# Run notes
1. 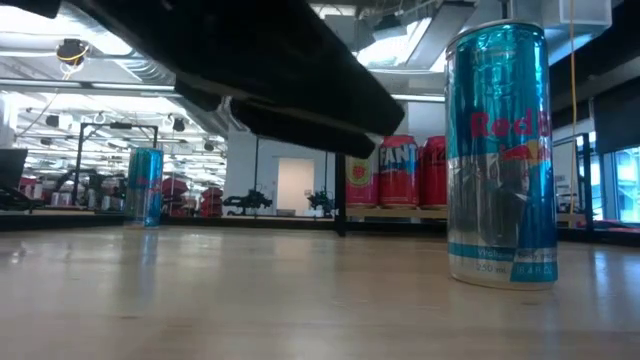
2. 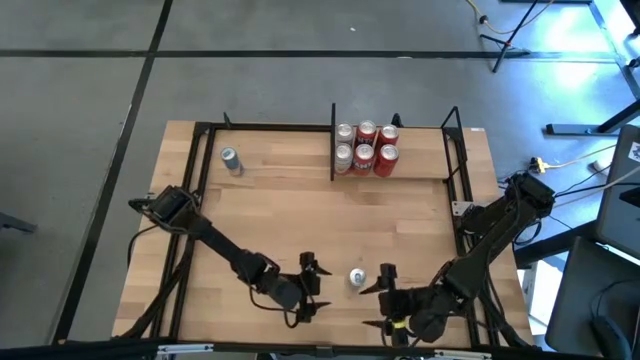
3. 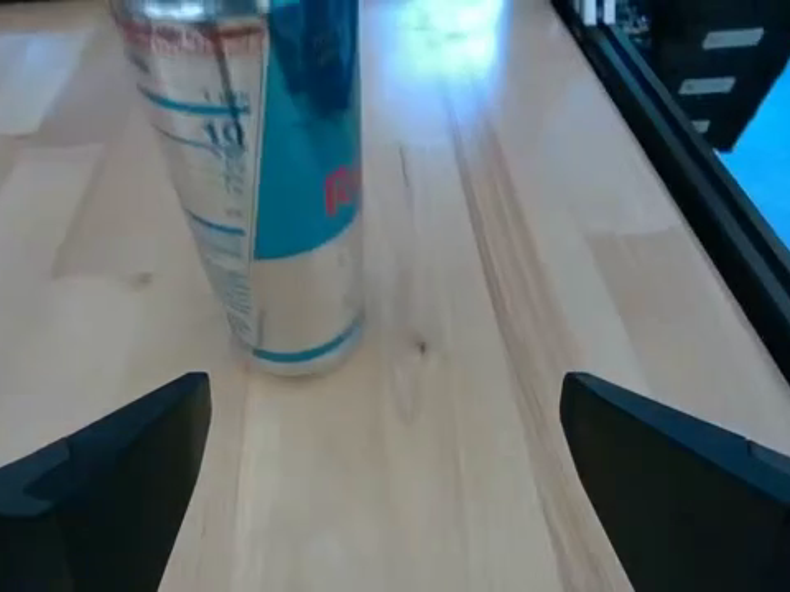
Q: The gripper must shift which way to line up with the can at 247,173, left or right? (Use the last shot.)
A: Left.
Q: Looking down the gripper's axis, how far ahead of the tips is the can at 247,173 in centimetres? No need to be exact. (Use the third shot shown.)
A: About 4 centimetres.
